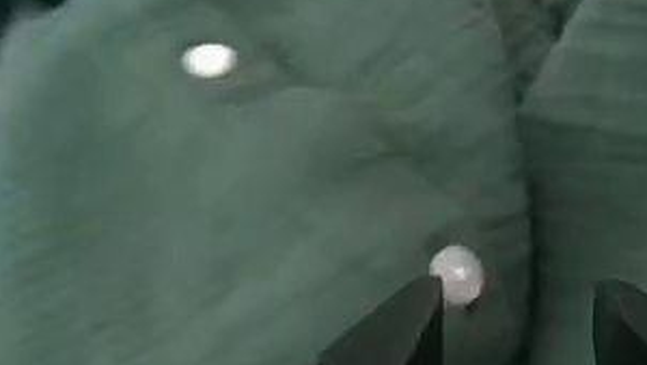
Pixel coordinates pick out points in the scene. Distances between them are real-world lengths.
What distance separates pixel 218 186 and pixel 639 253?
112 mm

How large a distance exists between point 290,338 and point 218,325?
22mm

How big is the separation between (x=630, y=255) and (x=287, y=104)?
0.099 m

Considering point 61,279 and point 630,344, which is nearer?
point 630,344

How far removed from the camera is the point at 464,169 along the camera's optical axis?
176 mm

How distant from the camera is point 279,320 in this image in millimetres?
167

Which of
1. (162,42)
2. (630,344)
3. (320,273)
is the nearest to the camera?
(630,344)

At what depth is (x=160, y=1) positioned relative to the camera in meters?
0.235

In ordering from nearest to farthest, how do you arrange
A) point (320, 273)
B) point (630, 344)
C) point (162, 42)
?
point (630, 344) → point (320, 273) → point (162, 42)

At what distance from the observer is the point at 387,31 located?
0.695ft

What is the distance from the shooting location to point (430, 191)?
0.173 m

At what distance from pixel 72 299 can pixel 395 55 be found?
4.46 inches

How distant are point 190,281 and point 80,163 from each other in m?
0.061

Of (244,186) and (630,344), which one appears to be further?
(244,186)

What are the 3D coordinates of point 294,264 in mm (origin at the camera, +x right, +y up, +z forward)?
(-6, -20, 172)

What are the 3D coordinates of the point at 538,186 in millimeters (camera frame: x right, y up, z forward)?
(59, -1, 185)

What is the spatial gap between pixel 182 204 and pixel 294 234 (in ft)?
0.135

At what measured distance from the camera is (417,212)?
16.8 centimetres

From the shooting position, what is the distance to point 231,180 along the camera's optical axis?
0.634ft

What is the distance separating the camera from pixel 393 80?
0.201m

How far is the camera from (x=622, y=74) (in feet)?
0.578

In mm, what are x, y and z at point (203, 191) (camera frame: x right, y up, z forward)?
(-31, -2, 198)
